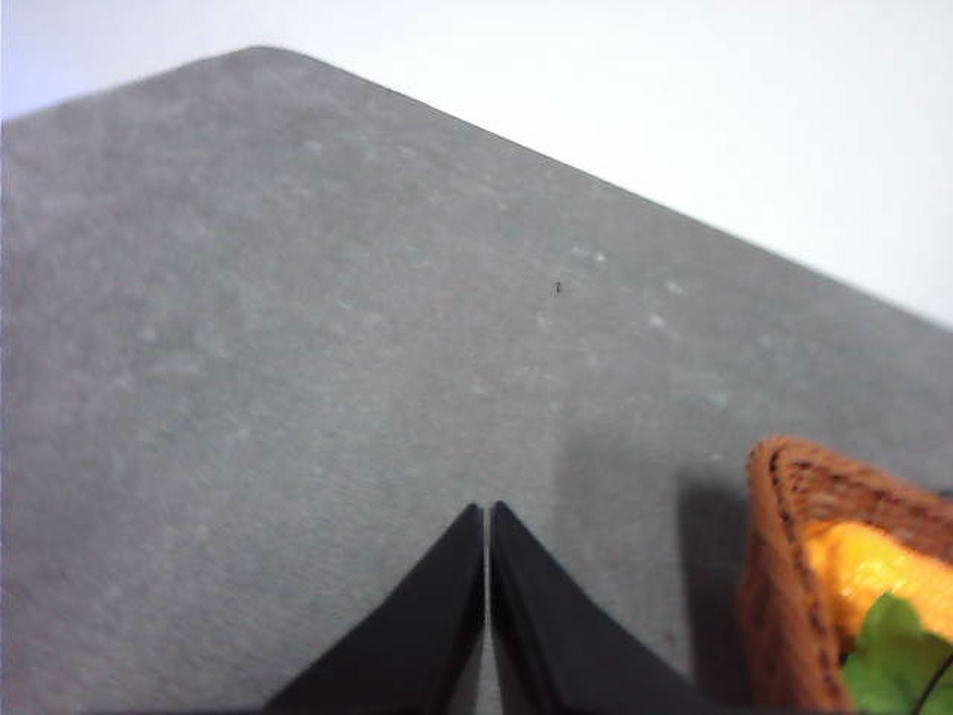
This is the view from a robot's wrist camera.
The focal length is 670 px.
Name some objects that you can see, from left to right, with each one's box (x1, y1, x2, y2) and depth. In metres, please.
- brown wicker basket: [737, 436, 953, 711]; 0.212 m
- orange vegetable: [806, 521, 953, 645]; 0.258 m

